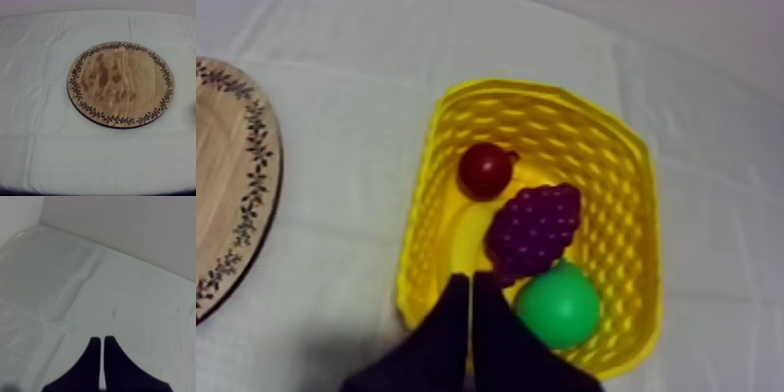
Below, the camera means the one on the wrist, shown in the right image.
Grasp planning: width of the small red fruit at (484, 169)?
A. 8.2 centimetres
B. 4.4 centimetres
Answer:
B.
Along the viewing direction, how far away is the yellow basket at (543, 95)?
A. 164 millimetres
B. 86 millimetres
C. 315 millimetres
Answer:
C.
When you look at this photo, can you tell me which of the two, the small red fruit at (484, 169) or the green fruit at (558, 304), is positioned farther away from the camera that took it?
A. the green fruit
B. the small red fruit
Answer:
B.
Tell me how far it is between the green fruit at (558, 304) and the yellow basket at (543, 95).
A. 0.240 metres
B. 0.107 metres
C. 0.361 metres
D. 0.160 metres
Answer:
D.
